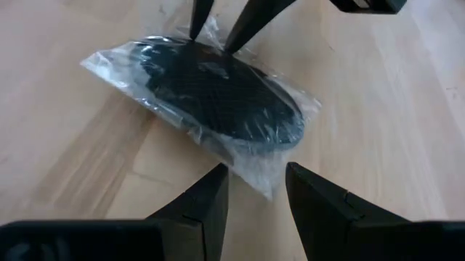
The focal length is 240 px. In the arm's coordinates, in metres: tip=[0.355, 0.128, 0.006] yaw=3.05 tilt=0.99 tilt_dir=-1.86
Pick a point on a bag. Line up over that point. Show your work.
Bag: at (265, 180)
Where the gripper would land: (250, 181)
Offset right in the picture ≈ 0.008 m
Offset up in the picture ≈ 0.001 m
Picture right, in the arm's axes = (cos(yaw), sin(yaw)) = (cos(3.05), sin(3.05)) = (-0.996, 0.091)
Picture up, in the arm's axes = (-sin(yaw), cos(yaw)) = (-0.091, -0.996)
Move = offset right × picture right + offset up × picture up = 0.008 × (-0.996, 0.091) + 0.001 × (-0.091, -0.996) = (-0.008, 0.000) m
New position = tip + move = (0.355, 0.128) + (-0.008, 0.000) = (0.347, 0.128) m
Distance to move = √((-0.008)² + 0.000²) = 0.008 m
Lined up already (within 0.02 m)? 0.008 < 0.02, so yes
